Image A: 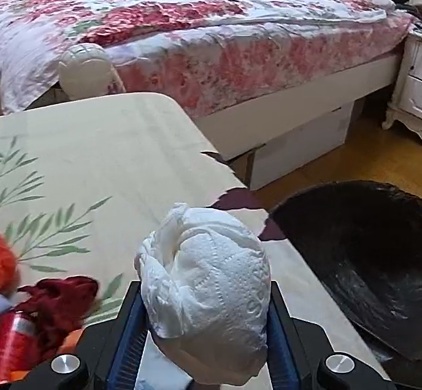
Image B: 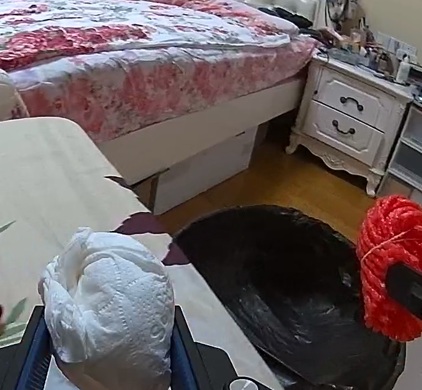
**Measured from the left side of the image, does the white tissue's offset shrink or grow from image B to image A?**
Grow.

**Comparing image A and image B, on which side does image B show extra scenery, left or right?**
Right.

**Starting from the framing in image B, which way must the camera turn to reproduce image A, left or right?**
Left.

